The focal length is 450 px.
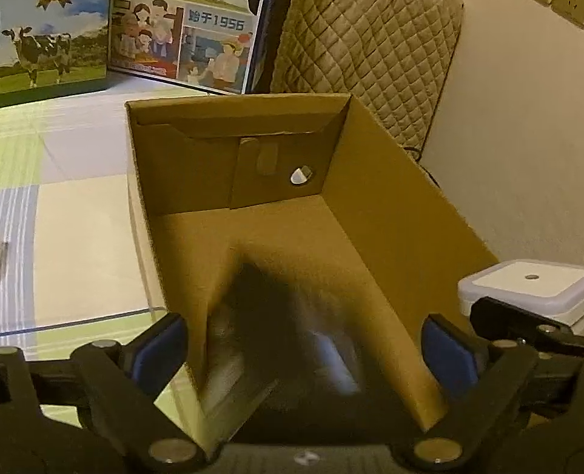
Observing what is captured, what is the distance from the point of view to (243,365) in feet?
1.13

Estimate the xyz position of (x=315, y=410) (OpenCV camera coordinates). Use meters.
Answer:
(0.017, 0.133, 0.328)

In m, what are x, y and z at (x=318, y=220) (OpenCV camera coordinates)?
(0.027, -0.017, 0.471)

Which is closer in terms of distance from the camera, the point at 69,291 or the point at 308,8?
the point at 69,291

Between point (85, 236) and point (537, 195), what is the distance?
2.410ft

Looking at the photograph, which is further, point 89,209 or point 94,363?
point 89,209

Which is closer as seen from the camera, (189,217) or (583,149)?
(189,217)

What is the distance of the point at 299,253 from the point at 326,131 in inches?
4.74

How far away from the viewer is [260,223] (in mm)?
452

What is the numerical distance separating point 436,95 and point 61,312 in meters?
0.82

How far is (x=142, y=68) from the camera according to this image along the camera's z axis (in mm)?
585

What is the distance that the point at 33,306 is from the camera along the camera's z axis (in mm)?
330

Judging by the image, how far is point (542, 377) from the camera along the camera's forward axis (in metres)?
0.08

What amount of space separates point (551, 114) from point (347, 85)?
0.37 m

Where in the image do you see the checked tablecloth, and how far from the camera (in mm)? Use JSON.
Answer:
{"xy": [14, 191], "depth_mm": 406}

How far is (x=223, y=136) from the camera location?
0.39m

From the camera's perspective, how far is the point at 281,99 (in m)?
0.38

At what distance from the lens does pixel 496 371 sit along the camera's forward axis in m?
0.08
